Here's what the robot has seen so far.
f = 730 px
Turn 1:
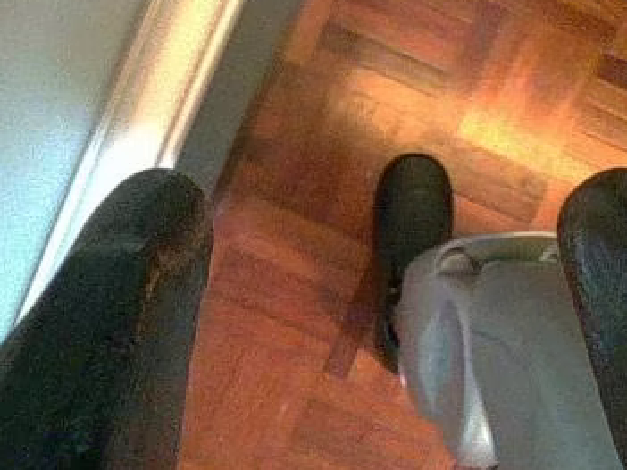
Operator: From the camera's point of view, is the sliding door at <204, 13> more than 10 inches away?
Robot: Yes
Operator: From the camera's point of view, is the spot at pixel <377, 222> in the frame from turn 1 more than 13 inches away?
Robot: Yes
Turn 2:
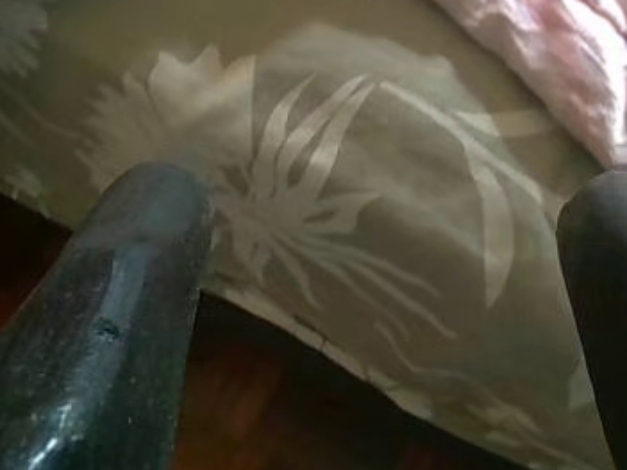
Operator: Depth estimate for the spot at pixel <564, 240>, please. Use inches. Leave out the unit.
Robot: 3.9
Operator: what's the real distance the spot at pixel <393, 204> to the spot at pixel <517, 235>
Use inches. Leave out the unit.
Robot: 2.0
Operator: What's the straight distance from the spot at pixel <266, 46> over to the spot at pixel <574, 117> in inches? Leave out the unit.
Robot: 5.0
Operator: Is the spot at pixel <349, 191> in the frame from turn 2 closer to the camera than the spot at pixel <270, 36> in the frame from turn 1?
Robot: Yes
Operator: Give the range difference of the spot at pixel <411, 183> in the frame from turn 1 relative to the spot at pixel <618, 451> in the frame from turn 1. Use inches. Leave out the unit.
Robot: 22.1
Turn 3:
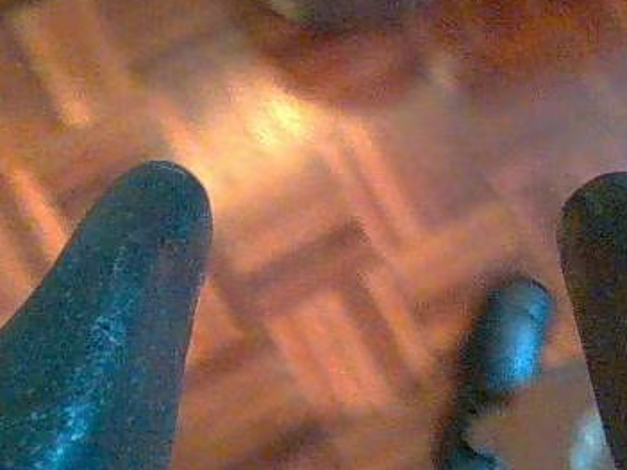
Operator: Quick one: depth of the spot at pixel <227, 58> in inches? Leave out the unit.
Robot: 25.2
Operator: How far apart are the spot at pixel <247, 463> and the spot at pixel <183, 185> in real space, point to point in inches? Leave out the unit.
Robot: 24.0
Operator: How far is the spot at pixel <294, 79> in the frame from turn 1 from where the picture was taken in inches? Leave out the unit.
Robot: 26.1
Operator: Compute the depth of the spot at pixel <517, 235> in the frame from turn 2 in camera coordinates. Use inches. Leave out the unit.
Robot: 11.4
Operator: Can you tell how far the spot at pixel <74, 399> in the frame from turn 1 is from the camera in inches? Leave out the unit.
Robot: 2.5
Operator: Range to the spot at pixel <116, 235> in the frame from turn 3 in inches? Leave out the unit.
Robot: 3.0
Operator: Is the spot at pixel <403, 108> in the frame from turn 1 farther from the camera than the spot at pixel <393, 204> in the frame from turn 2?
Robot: Yes
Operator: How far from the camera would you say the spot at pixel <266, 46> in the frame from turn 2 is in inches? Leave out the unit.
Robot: 11.6
